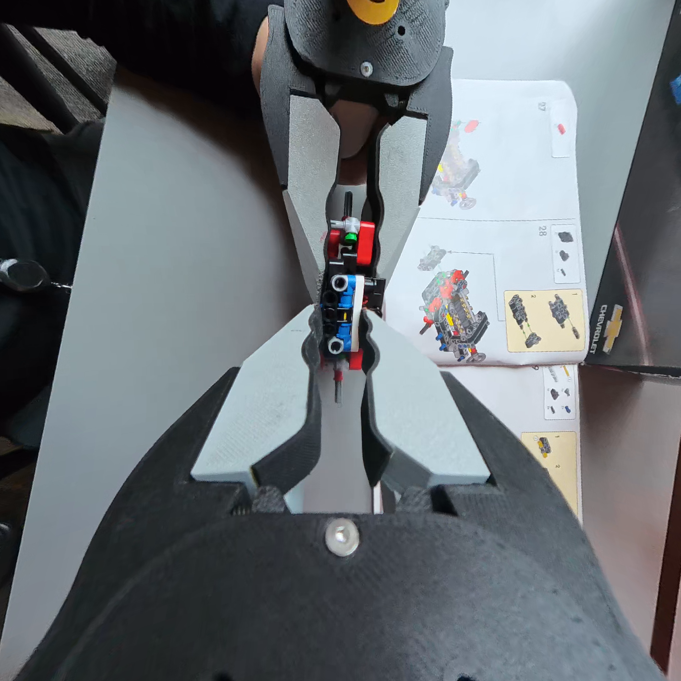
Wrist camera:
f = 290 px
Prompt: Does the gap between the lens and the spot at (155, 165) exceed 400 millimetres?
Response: nope

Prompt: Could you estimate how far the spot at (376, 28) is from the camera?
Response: 130 millimetres

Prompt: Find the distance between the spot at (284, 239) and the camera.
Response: 262 millimetres

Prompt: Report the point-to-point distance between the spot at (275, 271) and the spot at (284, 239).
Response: 30 millimetres

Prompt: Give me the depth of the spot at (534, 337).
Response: 259 millimetres

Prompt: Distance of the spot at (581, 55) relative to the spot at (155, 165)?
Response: 416 millimetres

